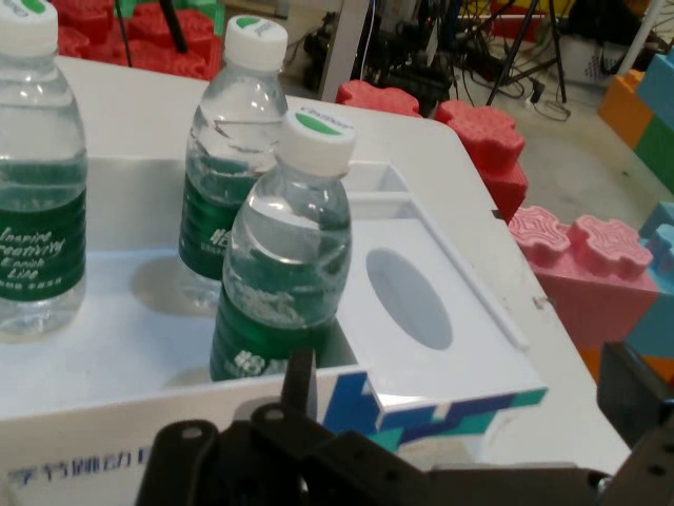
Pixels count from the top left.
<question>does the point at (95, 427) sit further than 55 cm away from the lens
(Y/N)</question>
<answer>N</answer>
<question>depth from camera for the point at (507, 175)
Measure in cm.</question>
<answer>About 90 cm from the camera.</answer>
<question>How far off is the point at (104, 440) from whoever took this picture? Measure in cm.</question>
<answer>27 cm from the camera.</answer>
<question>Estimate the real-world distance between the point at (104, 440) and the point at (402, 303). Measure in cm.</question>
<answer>19 cm or so.</answer>
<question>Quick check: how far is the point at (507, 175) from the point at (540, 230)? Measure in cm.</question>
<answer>Roughly 17 cm.</answer>
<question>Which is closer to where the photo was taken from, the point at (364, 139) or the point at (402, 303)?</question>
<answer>I'd say the point at (402, 303).</answer>
